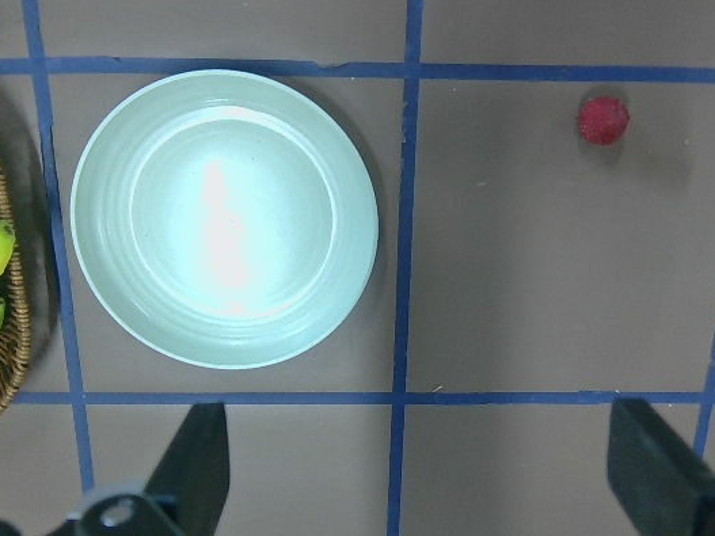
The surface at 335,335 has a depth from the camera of 46cm.
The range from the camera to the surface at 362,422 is 48cm.
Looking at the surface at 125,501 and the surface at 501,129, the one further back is the surface at 501,129.
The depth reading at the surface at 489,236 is 44cm.
